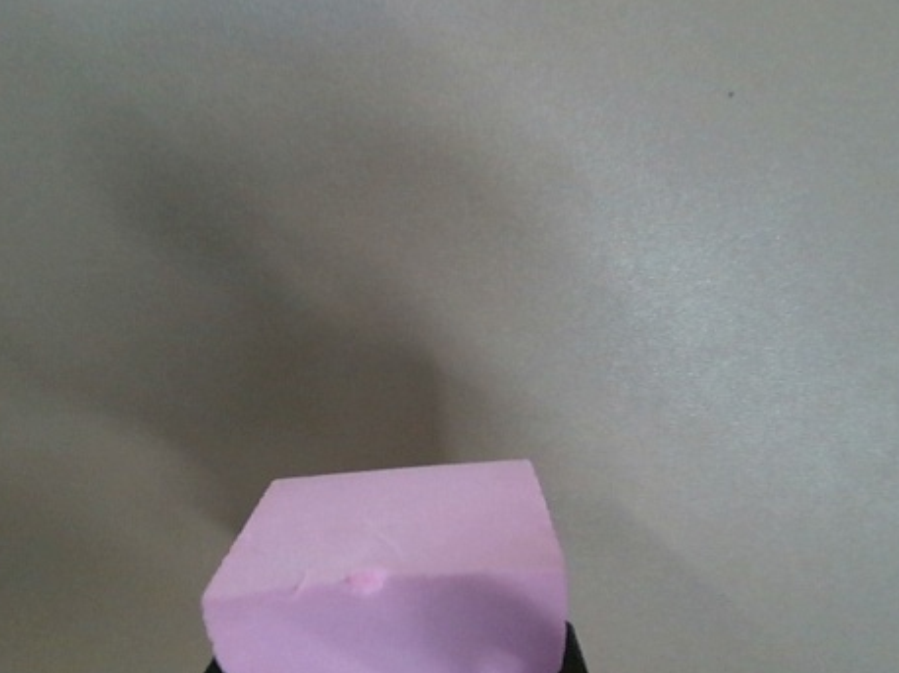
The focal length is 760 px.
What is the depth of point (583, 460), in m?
0.234
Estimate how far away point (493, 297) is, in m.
0.225
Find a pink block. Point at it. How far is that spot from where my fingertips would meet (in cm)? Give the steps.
Where the fingertips would meet: pixel (404, 652), depth ≈ 16.4 cm
Pink block: pixel (385, 607), depth ≈ 12.2 cm
Forward = object depth - fingertip depth = 12.2 - 16.4 = -4.2 cm
Right of the fingertips ≈ 0.0 cm
Down from the fingertips ≈ -2.2 cm
Distance = √(forward² + right² + down²) = √((-4.2)² + 0.0² + (-2.2)²) = 4.7 cm
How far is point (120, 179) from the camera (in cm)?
22.4
